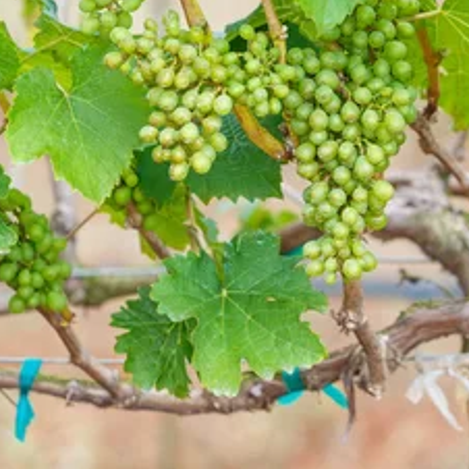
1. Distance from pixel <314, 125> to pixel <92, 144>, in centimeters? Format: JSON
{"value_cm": 12.3}
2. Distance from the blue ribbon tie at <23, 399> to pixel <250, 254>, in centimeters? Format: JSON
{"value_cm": 29.7}
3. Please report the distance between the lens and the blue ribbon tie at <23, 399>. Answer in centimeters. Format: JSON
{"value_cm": 148.4}
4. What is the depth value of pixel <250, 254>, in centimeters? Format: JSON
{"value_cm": 126.3}
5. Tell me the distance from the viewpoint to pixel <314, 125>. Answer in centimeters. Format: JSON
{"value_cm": 117.5}
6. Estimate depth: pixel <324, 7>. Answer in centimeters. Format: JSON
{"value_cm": 113.9}
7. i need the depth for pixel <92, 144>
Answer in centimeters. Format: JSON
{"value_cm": 119.6}
